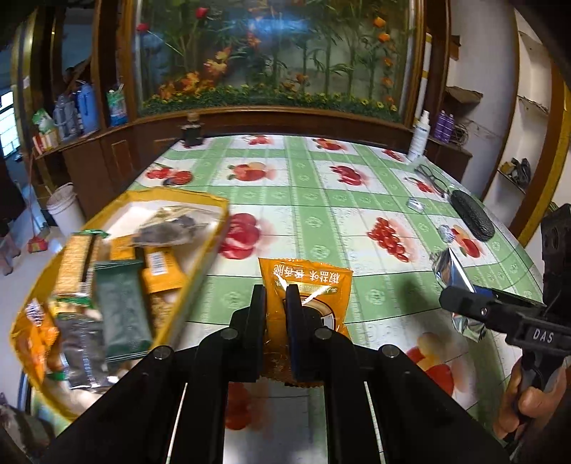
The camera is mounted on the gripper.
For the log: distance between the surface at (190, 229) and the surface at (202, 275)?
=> 4.8 cm
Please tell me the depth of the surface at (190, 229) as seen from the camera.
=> 21.2 cm
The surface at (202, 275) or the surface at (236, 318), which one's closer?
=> the surface at (236, 318)
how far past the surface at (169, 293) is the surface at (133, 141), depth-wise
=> 92.9 cm
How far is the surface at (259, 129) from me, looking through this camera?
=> 117.7 cm
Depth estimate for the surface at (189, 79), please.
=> 97.4 cm
